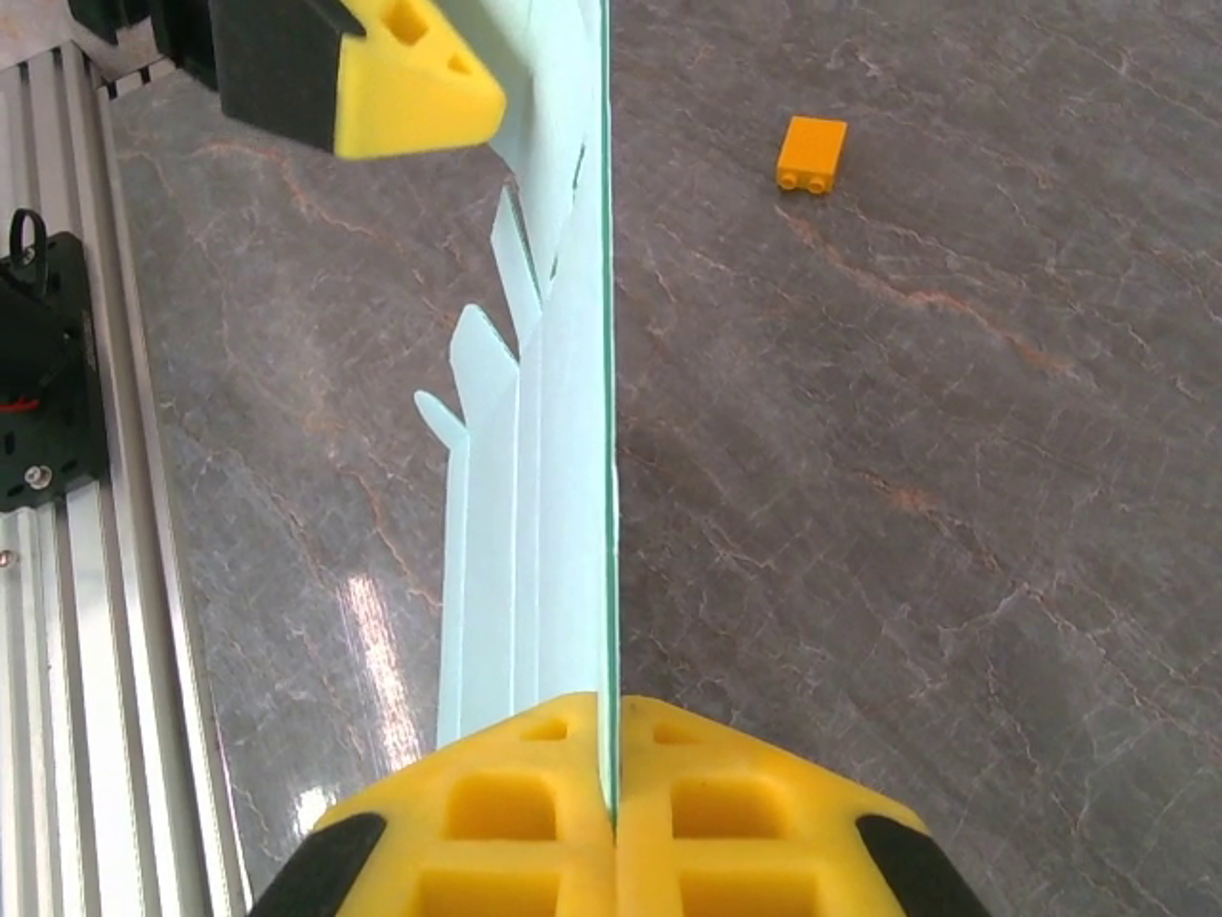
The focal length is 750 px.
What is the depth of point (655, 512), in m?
0.376
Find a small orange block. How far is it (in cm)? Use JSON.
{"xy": [812, 144], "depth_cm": 42.2}
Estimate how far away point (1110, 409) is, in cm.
35.5
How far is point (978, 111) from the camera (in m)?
0.431
